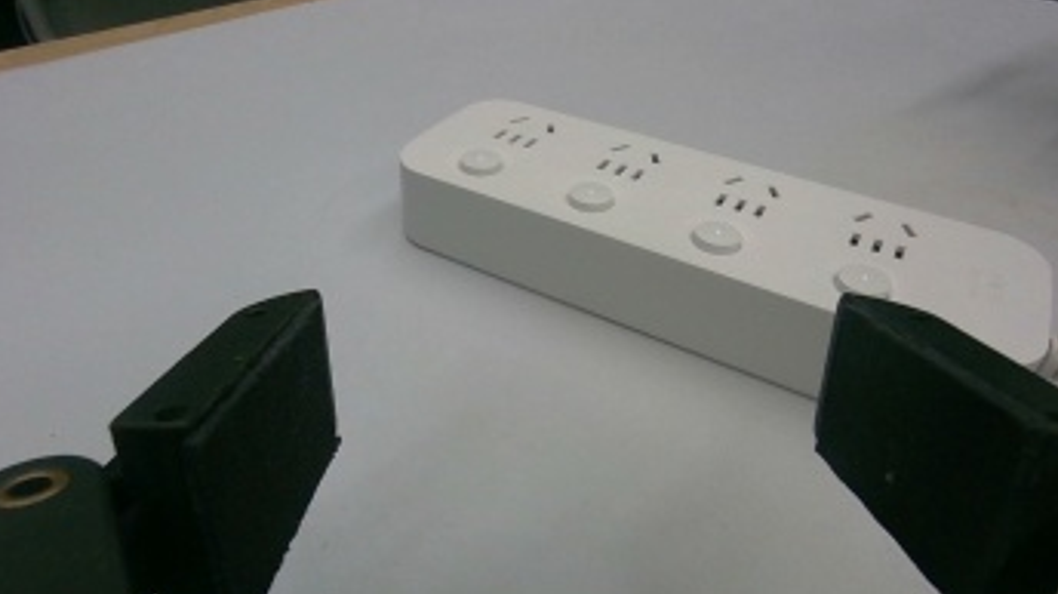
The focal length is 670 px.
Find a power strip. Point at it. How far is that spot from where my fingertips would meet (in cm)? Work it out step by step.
Where the fingertips would meet: at (588, 375), depth ~ 11.2 cm
Power strip: at (699, 247), depth ~ 19.6 cm
Forward = object depth - fingertip depth = 19.6 - 11.2 = 8.4 cm
Right of the fingertips ~ 4.0 cm
Down from the fingertips ~ -3.6 cm
Straight-line distance = sqrt(forward**2 + right**2 + down**2) = sqrt(8.4**2 + 4.0**2 + (-3.6)**2) = 10.0 cm
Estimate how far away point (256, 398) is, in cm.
8.3
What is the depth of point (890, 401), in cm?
9.0
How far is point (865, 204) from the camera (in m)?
0.215
